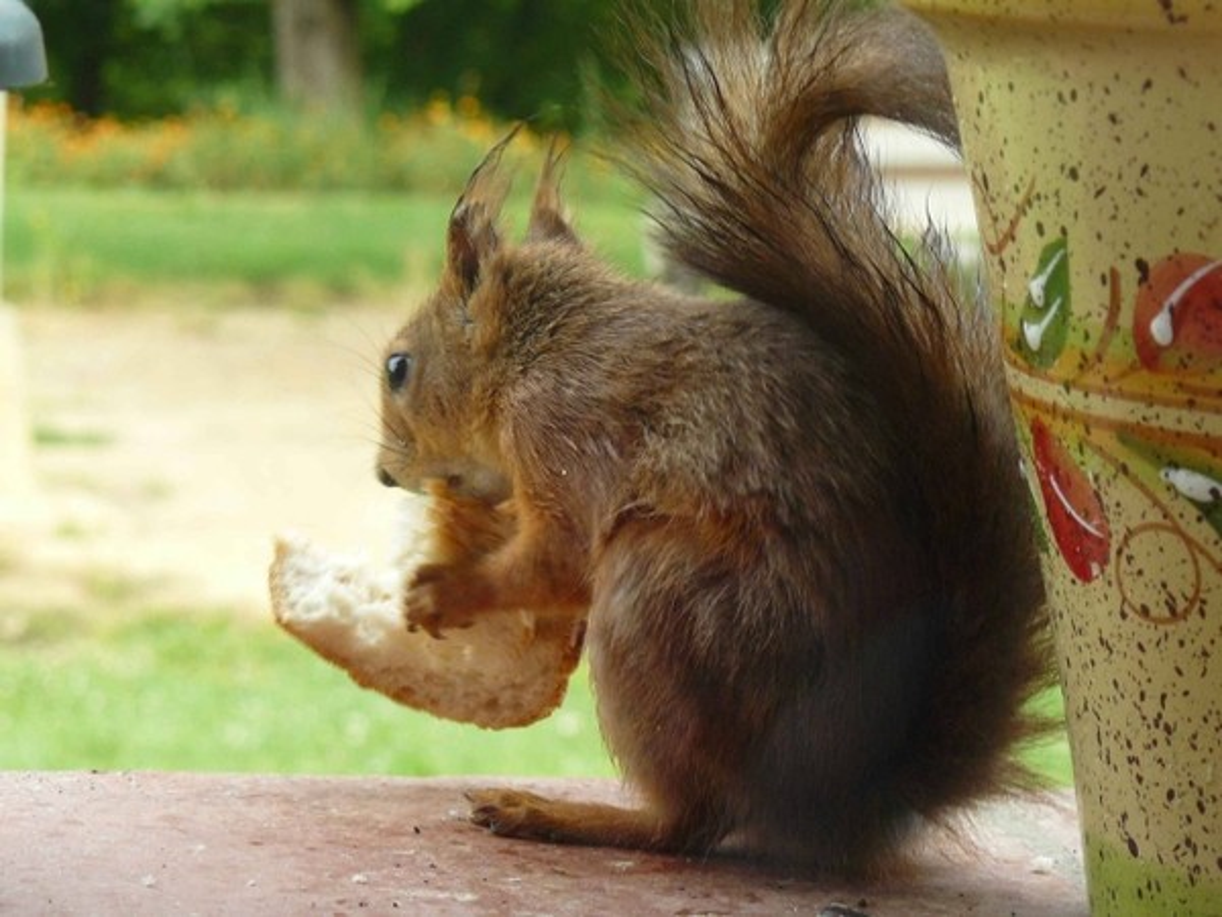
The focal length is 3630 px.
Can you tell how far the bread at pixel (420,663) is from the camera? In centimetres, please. 87.6 cm.
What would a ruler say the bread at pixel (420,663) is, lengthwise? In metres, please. 0.076 m.
